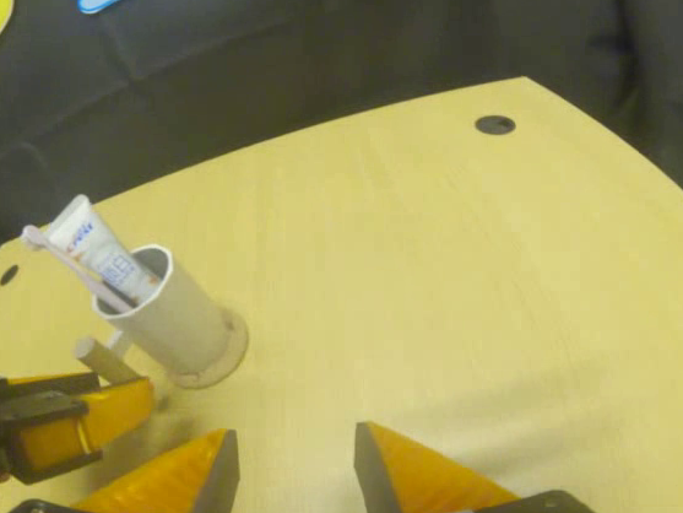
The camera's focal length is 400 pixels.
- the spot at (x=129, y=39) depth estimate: 19.4 inches
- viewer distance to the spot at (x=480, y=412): 9.1 inches
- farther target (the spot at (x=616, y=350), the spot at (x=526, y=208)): The spot at (x=526, y=208)
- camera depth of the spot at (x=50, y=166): 24.8 inches
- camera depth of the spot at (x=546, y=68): 22.3 inches
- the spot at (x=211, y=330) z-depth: 11.7 inches
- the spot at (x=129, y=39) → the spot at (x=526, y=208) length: 25.6 inches
